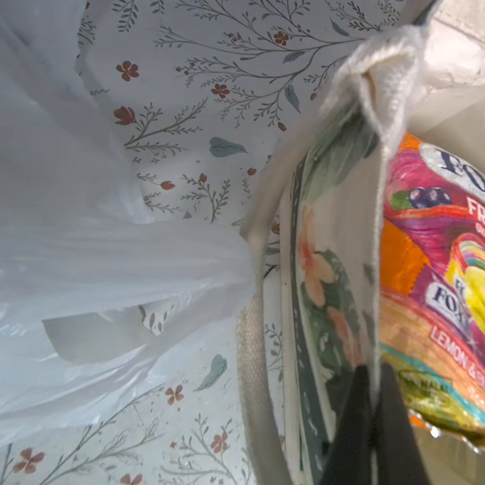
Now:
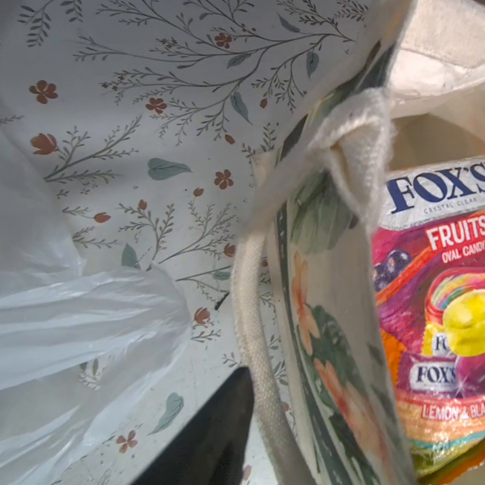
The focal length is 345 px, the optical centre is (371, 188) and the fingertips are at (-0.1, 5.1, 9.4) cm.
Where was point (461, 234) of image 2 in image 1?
out of view
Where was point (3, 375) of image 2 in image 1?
[83, 300]
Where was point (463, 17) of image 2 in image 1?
out of view
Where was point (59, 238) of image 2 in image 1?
[132, 198]
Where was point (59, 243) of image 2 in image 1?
[131, 202]
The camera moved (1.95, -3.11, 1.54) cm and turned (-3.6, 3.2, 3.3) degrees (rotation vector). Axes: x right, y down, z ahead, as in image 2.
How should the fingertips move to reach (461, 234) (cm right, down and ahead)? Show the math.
Same point in image 1: out of view, so can't triangulate
Estimated depth ≈ 18.2 cm
Right of the camera = (x − centre x) × depth ÷ focal length = (461 − 371) × 18.2 ÷ 345 = 4.7 cm
Down from the camera = (y − centre y) × depth ÷ focal length = (234 − 188) × 18.2 ÷ 345 = 2.4 cm
From the fingertips = (right, down, depth) − fingertips = (4.7, 2.4, 18.2) − (-0.1, 5.1, 9.4) = (4.8, -2.7, 8.8) cm
Between the fingers? no
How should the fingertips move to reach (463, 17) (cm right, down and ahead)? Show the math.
Same point in image 1: out of view, so can't triangulate
Estimated depth ≈ 14.0 cm
Right of the camera ≈ 3.7 cm
Down from the camera ≈ -6.5 cm
From the fingertips = (right, down, depth) − fingertips = (3.7, -6.5, 14.0) − (-0.1, 5.1, 9.4) = (3.8, -11.6, 4.6) cm
Between the fingers? no
